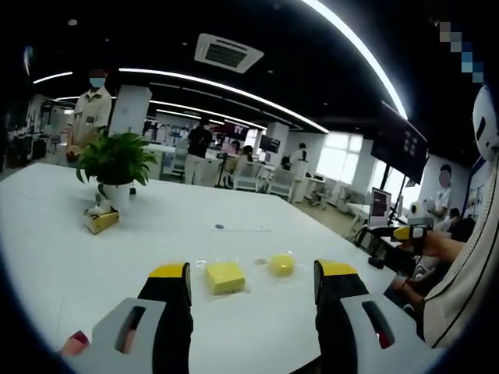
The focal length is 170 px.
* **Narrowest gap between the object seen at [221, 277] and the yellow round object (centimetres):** 12.8
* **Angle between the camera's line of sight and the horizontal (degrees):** 13
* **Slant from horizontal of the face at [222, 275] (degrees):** 1
